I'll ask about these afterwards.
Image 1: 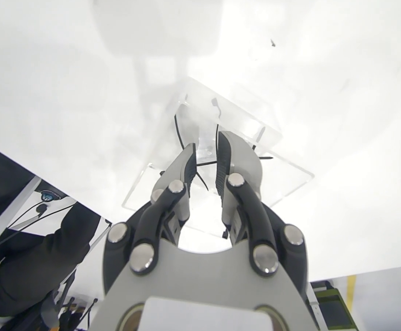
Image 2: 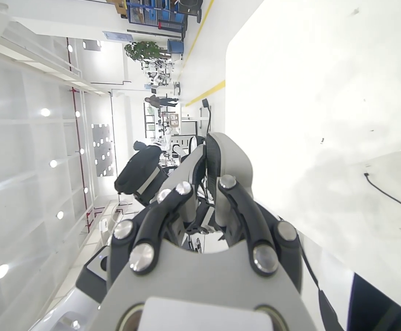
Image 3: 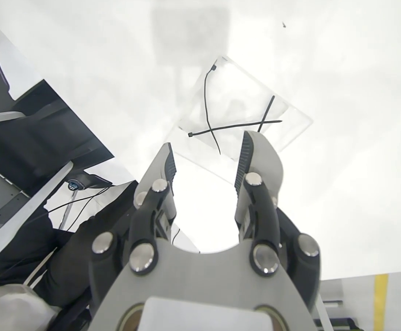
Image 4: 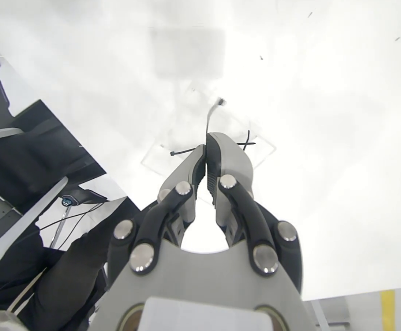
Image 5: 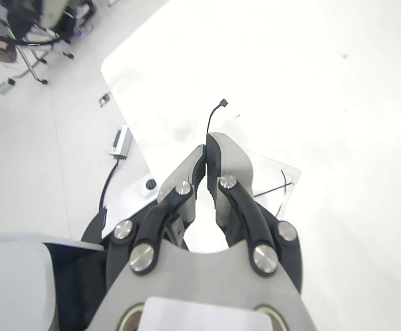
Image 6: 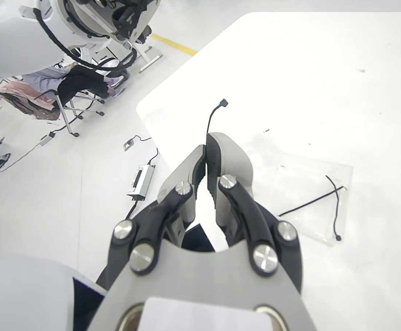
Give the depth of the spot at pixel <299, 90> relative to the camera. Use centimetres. 31.7cm
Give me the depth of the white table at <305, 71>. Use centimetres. 33.0cm
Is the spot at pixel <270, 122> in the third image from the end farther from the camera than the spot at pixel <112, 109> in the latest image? Nope
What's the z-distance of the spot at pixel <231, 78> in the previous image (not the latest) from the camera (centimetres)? 32.3cm
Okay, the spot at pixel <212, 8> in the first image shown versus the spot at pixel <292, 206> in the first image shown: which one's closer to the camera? The spot at pixel <212, 8> in the first image shown
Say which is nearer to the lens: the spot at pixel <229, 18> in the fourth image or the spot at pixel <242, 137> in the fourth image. The spot at pixel <229, 18> in the fourth image
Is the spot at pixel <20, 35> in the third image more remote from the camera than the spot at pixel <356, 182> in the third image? Nope
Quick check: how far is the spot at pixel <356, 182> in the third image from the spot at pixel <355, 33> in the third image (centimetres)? 16.7cm
